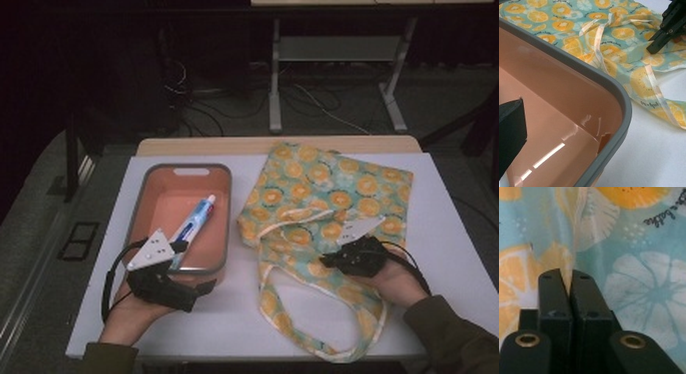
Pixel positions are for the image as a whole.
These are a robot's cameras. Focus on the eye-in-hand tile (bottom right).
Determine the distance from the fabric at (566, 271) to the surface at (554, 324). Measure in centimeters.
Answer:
around 2.5 centimeters
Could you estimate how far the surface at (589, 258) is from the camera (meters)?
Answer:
around 0.101 meters
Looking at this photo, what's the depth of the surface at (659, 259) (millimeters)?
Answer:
around 126 millimeters
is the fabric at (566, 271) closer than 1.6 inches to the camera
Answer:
no
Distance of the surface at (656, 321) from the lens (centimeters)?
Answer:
around 10.1 centimeters
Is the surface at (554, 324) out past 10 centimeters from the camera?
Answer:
no
